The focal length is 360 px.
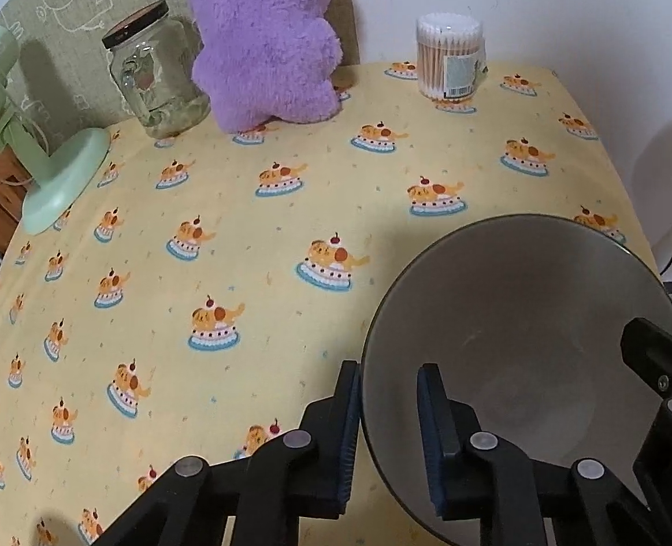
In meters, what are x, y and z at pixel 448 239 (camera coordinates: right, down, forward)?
(0.041, -0.012, 0.126)

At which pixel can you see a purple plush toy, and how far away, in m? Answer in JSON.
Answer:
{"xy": [268, 21], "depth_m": 0.218}

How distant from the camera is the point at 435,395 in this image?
0.308 ft

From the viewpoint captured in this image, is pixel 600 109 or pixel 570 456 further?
pixel 600 109

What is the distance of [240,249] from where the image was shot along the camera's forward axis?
0.237 m

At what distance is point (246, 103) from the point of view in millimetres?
270

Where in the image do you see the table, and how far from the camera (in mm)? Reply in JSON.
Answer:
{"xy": [280, 247], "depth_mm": 230}

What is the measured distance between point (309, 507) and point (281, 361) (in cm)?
13.0

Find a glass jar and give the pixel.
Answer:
(153, 67)

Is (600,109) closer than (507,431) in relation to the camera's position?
No

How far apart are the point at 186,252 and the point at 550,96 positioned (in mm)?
345

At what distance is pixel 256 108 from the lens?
275mm

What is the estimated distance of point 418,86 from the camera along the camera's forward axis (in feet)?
0.961

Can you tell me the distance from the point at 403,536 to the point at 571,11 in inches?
18.43

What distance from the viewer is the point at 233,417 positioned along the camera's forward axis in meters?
0.182

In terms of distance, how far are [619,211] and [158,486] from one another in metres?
0.289

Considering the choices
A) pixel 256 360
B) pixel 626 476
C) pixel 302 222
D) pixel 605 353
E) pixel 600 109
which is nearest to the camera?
pixel 626 476

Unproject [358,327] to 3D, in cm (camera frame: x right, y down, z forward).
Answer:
(1.2, 3.0, 19.3)

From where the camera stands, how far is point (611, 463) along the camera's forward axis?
3.70 inches

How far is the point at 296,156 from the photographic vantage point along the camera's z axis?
0.271 meters

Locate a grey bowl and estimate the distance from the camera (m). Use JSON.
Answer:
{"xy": [523, 327], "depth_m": 0.139}
